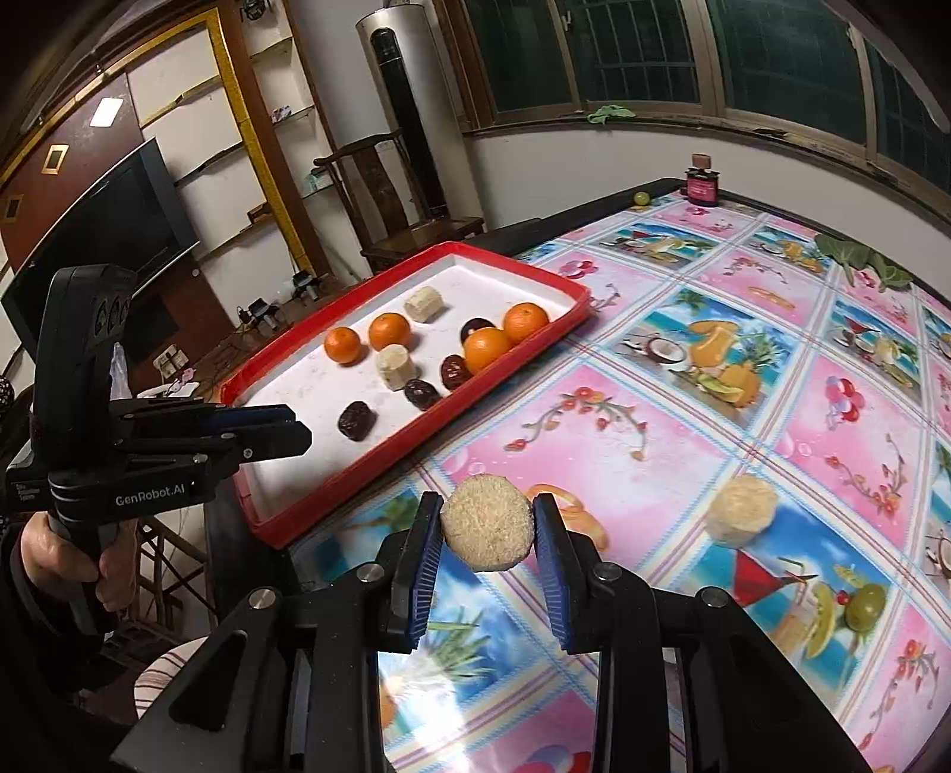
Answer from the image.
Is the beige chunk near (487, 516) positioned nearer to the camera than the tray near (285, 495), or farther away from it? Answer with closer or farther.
Closer.
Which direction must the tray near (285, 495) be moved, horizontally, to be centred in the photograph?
Right.
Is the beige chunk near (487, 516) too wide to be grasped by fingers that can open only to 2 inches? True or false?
False.
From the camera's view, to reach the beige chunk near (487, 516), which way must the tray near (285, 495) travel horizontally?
Right.
